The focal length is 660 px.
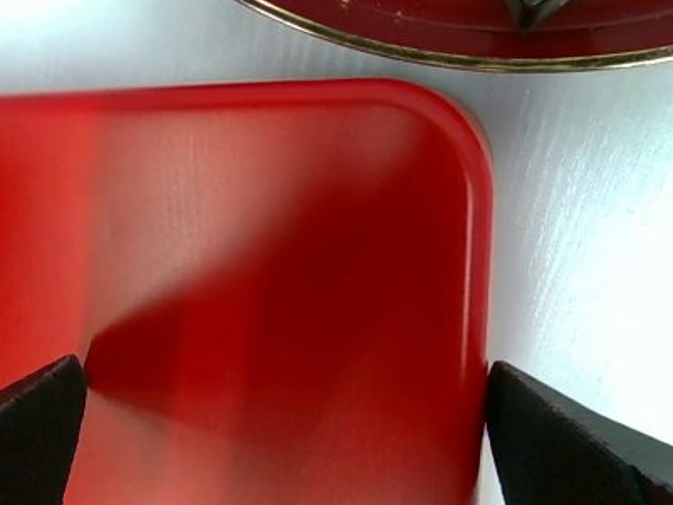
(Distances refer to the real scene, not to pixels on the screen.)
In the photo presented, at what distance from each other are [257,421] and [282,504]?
0.065ft

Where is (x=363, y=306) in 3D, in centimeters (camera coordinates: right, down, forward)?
(0.5, 1.1, 13.1)

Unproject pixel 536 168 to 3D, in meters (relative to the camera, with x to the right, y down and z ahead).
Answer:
(0.052, -0.022, 0.178)

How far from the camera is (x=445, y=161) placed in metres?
0.124

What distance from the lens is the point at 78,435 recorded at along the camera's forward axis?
141 mm

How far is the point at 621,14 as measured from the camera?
15.9 cm

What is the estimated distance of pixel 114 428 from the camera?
14.8 cm

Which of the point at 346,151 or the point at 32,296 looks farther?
the point at 32,296

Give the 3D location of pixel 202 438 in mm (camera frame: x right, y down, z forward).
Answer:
(-30, 42, 143)

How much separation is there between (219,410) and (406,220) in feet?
0.190

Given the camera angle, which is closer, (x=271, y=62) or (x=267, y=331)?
(x=267, y=331)

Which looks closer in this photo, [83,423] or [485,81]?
[83,423]

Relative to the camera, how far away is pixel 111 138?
0.446 feet

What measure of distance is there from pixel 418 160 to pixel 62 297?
3.33 inches

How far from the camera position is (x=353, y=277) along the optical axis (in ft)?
0.429

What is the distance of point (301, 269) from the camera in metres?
0.132

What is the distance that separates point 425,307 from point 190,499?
71 mm

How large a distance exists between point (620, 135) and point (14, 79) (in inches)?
6.98

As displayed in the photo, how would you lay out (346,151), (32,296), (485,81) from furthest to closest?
(485,81)
(32,296)
(346,151)

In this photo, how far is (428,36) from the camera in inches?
6.54

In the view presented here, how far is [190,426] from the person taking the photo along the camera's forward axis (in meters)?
0.143

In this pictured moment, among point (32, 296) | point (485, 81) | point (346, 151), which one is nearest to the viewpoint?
point (346, 151)

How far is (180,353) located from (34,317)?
0.038m
